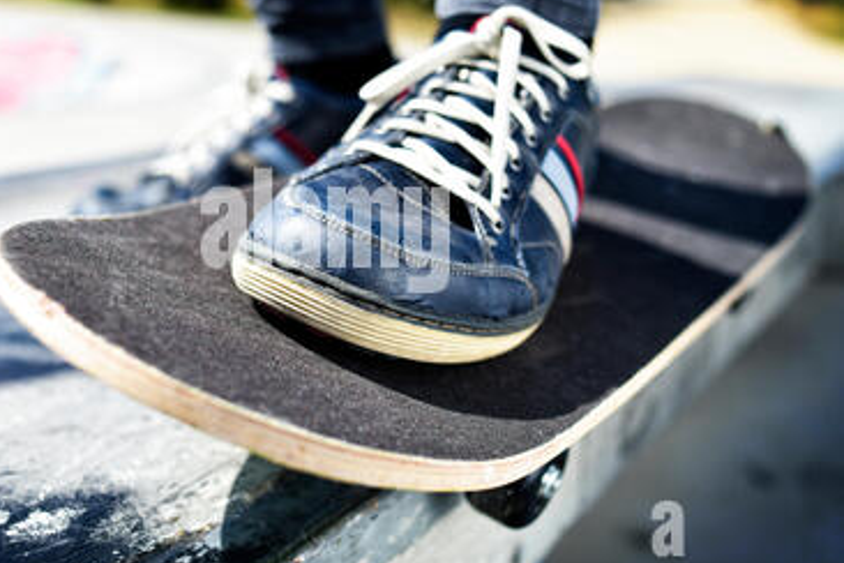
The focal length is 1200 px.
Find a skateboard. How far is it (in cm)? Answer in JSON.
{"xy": [430, 416], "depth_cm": 49.4}
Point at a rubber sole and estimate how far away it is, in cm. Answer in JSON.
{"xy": [365, 319], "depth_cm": 49.8}
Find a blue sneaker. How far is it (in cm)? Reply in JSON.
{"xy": [439, 201], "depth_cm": 53.3}
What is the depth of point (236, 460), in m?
0.550
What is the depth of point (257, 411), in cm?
44.4
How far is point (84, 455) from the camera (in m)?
0.540
